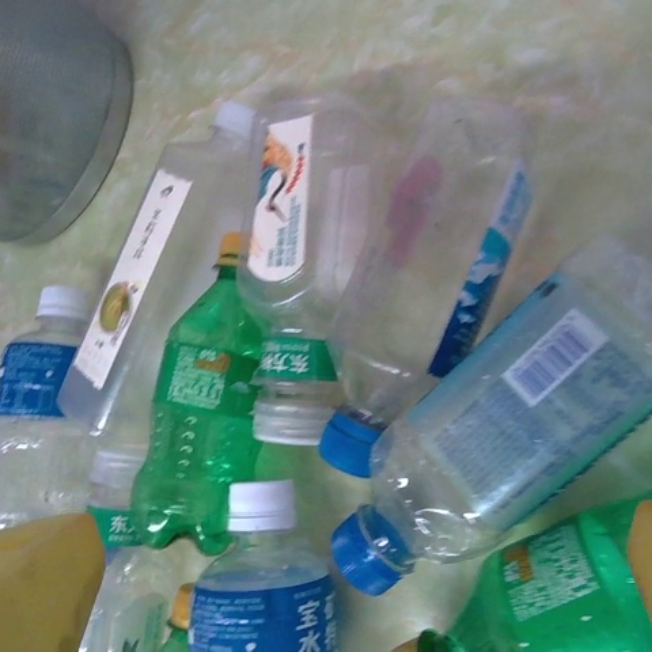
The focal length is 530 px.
Check whether the white cap at [261, 505] measures more than 4.3 centimeters from side to side.
nope

How long is the white cap at [261, 505] please?
Roughly 2.9 centimeters at its longest.

Would you mind estimating how wide the white barcode label at [575, 338] is?
I'd estimate 1.5 centimeters.

What is the real-world size of the white barcode label at [575, 338] at its longest?
It's about 3.3 centimeters long.

I want to know how far the white cap at [261, 505] is from the camera.
That's 23.5 centimeters.

How far off is the white cap at [261, 505] from the white barcode label at [575, 338]?
Estimated: 15.1 centimeters.

